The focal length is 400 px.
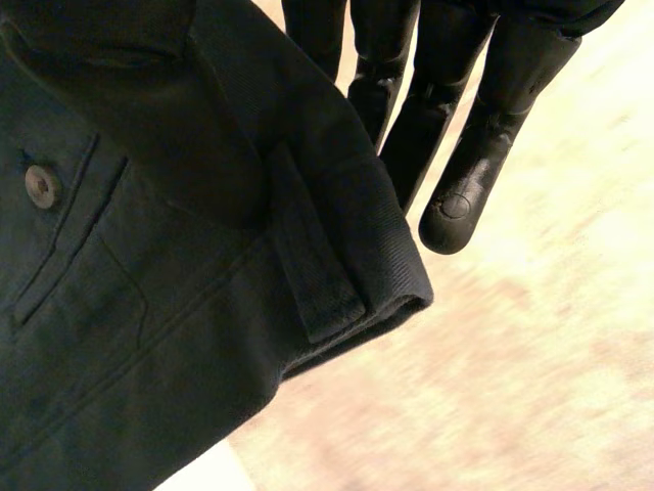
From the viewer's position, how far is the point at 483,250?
0.648 metres

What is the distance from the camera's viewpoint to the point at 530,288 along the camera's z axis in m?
0.619

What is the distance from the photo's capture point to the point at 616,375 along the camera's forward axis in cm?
57.2

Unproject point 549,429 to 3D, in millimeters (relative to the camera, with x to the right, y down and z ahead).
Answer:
(333, 275, 587)

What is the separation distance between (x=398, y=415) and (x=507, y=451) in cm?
16.7

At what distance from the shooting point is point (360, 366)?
67.8cm

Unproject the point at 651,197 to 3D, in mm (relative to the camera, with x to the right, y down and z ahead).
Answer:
(484, -65, 588)

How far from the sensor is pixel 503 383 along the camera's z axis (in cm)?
61.3

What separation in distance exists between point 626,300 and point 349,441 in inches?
18.72

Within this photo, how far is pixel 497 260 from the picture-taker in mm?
639

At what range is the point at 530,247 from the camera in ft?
2.056

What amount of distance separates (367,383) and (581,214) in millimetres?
430

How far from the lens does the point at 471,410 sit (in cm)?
62.0

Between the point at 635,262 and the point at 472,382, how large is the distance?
296 mm

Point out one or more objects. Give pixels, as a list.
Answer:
- small brown button (42,186)
